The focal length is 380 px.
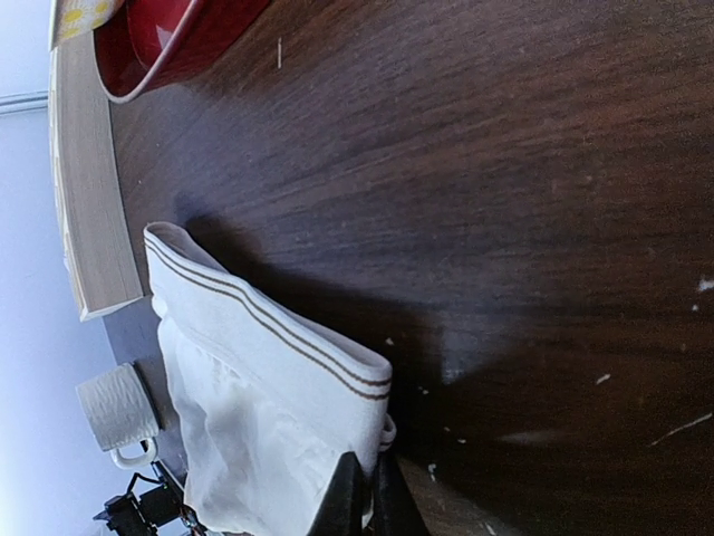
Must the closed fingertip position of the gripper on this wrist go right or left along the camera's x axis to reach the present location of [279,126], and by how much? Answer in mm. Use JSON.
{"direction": "left", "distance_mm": 25}

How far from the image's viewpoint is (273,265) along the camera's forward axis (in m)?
0.12

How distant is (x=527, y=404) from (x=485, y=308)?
0.02 meters

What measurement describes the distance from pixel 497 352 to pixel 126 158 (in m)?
0.27

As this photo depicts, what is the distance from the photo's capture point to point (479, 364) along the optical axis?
75mm

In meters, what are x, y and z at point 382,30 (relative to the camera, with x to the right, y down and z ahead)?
(0.004, -0.051, 0.072)

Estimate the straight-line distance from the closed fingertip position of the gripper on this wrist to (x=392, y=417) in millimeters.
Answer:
16

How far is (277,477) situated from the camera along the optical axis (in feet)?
0.51

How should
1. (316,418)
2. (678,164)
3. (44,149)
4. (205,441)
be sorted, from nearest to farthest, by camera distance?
1. (678,164)
2. (316,418)
3. (205,441)
4. (44,149)

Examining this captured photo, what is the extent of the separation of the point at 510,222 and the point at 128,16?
0.869 feet

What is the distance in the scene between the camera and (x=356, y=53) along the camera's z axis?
7.8 cm

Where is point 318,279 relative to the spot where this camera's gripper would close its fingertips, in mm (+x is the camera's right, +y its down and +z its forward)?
(-14, -51, 13)

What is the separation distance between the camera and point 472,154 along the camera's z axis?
0.216 feet

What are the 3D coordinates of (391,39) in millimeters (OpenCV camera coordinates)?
(6, -48, 71)

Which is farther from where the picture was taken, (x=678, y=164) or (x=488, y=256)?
(x=488, y=256)

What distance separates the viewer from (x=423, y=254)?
79 mm

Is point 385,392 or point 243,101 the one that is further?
point 243,101

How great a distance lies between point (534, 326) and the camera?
65 millimetres

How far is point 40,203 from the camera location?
1.810 feet

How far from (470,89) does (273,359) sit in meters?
0.09

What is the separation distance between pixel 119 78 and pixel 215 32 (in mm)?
115

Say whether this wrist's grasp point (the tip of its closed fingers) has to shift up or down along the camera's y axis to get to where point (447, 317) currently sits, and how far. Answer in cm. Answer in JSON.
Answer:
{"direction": "up", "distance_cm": 4.4}

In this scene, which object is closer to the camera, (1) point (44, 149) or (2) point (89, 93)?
(2) point (89, 93)

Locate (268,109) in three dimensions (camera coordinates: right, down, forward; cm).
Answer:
(-2.8, -4.6, 10.5)

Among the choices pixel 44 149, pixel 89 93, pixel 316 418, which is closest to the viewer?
pixel 316 418

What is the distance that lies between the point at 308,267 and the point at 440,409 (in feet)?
0.17

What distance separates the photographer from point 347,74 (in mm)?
81
